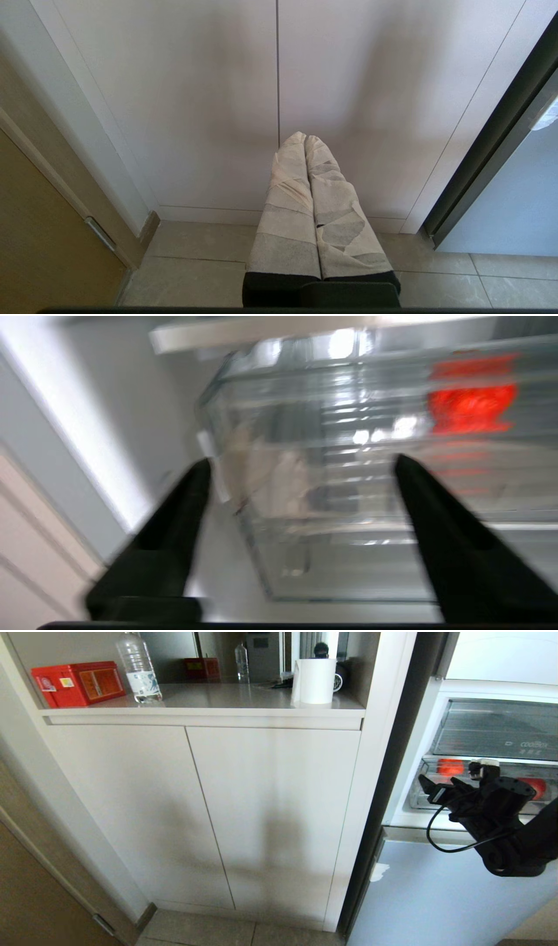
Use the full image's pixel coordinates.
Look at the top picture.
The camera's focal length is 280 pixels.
Question: Which is at a greater distance from the camera, the spot at [115, 234] or the tiled floor at [195, 270]?
Answer: The tiled floor at [195, 270].

Question: What's the distance from my viewpoint to the spot at [441, 129]?
Answer: 75.2 centimetres.

Question: Distance from the spot at [512, 91] to the tiled floor at [195, 270]?
Answer: 105.5 centimetres.

Question: Between the spot at [156, 212] and the spot at [106, 287], what's closest to the camera?
Answer: The spot at [106, 287].

Question: Please identify which of the spot at [512, 91] and the spot at [507, 21] is nearest the camera.
Answer: The spot at [507, 21].

Question: distance from camera to the spot at [520, 36]?
Answer: 57.9 centimetres.

